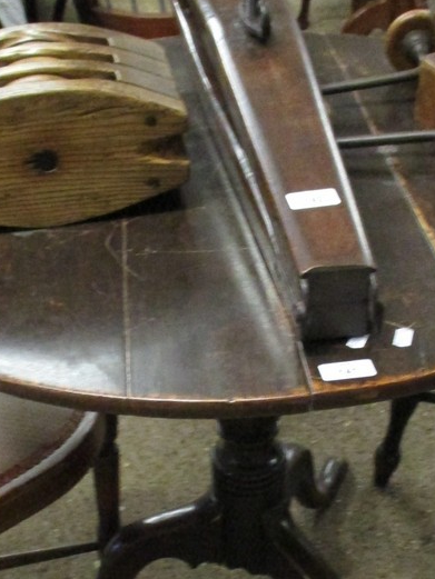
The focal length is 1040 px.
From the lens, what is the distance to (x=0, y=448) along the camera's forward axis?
1.27 metres

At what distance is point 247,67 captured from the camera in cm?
116

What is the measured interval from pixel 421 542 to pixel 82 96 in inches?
44.0

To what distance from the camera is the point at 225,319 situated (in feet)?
3.16

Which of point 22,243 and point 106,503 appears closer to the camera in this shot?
point 22,243

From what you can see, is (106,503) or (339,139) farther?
(106,503)

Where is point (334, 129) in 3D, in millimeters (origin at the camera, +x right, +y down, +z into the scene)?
(144, -194, 1306)

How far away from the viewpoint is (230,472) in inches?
55.1

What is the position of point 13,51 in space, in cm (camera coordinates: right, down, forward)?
(-22, -26, 117)

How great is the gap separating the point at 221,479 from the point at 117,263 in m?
0.49

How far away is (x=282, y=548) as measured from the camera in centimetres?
145

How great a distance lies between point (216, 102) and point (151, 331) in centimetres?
40

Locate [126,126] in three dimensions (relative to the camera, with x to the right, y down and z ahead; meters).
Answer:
(-0.09, -0.16, 1.06)

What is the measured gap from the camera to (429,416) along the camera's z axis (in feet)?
7.00

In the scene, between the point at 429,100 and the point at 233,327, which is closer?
the point at 233,327

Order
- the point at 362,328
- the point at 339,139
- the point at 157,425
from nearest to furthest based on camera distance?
the point at 362,328 → the point at 339,139 → the point at 157,425

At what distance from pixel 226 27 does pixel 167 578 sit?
958mm

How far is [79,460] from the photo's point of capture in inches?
51.4

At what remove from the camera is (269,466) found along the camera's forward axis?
1.40 metres

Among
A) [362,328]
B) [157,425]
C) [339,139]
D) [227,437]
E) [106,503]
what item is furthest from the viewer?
[157,425]

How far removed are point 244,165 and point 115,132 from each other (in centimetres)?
14

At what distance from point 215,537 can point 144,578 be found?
0.34 meters

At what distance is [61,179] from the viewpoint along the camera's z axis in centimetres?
108
